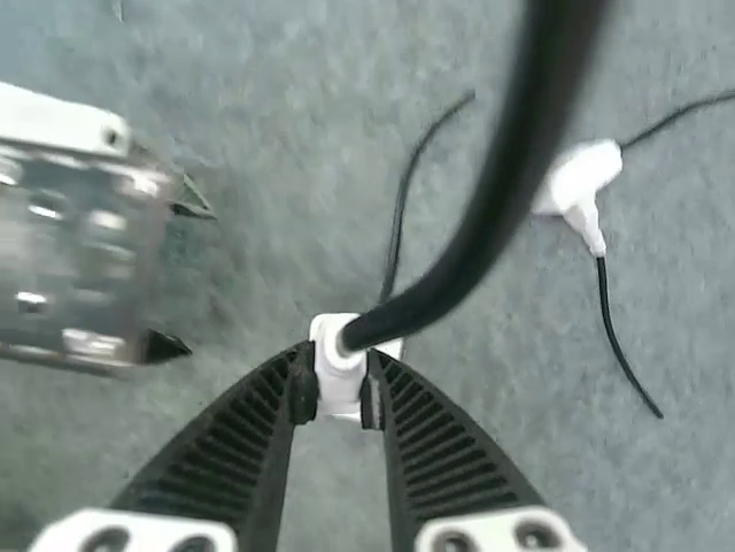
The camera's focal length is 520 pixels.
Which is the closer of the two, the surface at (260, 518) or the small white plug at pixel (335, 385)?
surface at (260, 518)

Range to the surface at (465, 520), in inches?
3.0

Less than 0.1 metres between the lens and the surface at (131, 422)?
no

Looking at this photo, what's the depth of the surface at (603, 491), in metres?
0.326

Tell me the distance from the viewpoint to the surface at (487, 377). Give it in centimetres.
29.7

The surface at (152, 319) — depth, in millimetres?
248

